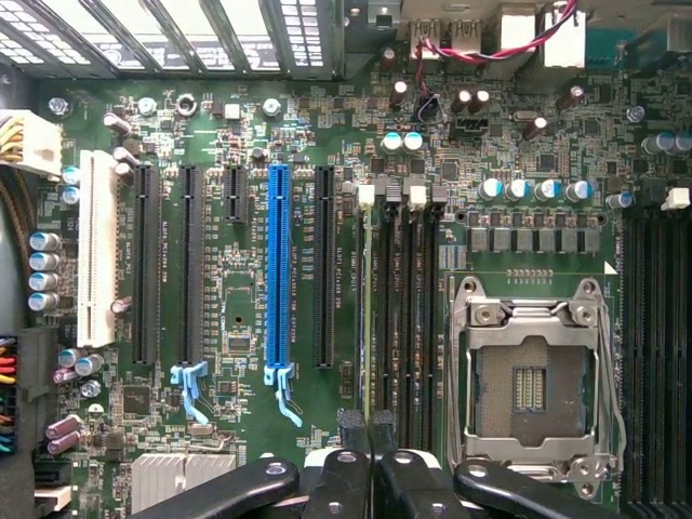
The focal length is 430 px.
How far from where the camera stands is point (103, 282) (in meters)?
0.189

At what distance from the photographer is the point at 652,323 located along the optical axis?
0.197 meters

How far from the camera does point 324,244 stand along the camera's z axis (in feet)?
0.640

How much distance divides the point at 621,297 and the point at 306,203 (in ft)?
0.508

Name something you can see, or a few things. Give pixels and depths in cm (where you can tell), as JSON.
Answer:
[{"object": "ram", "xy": [367, 314]}, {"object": "empty processor socket", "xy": [529, 378], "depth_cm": 19.6}]

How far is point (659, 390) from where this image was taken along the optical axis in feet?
0.645

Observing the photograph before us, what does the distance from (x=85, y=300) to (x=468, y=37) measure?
0.665 ft

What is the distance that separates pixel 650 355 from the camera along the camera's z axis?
197mm

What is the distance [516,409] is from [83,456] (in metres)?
0.203

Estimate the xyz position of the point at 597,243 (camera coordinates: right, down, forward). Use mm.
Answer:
(116, -10, 194)

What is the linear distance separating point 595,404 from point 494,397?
0.156 ft

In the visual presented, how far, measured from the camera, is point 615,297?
0.653 feet

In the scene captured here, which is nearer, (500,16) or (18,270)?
(500,16)

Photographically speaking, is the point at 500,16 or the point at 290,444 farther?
the point at 290,444

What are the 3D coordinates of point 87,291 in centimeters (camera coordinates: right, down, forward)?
(-11.3, 1.2, 18.5)

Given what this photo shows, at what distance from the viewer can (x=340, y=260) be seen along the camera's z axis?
0.199m

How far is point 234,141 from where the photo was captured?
0.199 meters
